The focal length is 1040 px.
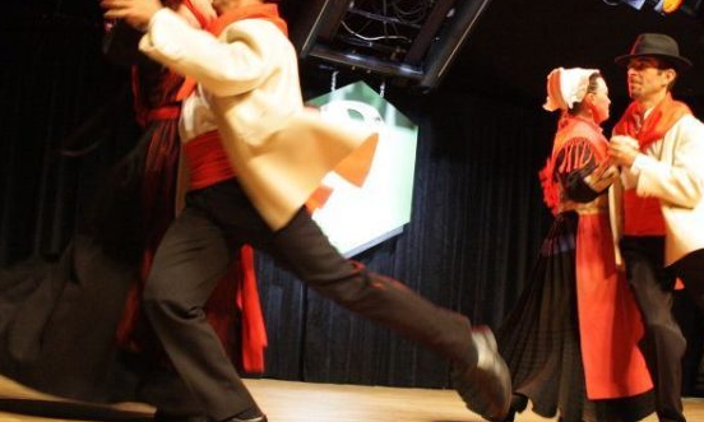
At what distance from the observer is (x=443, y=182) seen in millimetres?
8613

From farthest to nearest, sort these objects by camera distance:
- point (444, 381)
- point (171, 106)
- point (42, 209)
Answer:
point (444, 381) → point (42, 209) → point (171, 106)

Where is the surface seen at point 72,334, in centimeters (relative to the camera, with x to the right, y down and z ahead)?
(-80, 35, 300)

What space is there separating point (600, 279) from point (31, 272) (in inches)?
78.8

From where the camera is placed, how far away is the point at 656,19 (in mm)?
7348

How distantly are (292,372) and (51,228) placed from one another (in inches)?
82.2

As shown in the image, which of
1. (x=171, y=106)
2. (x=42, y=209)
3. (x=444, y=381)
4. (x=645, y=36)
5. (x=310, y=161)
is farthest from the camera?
(x=444, y=381)

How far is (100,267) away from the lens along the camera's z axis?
3057 mm

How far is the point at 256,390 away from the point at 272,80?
3.59 m

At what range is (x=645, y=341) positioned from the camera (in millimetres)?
3601

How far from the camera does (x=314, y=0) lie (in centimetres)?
673

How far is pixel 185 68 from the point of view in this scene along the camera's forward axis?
247cm

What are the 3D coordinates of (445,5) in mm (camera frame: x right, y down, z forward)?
(629, -1378, 6919)

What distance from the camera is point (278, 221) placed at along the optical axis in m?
2.60

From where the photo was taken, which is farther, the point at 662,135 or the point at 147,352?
the point at 662,135

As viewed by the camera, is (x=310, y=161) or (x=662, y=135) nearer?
(x=310, y=161)

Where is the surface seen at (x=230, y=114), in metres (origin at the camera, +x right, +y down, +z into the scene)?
(-0.30, -0.24, 2.57)

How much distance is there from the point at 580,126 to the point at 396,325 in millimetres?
1705

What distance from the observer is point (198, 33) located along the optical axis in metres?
2.50

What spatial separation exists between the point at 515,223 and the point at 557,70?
491cm

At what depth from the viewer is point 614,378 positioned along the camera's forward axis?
3.72 meters

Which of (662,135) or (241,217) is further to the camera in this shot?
(662,135)

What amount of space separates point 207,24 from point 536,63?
5.32 metres
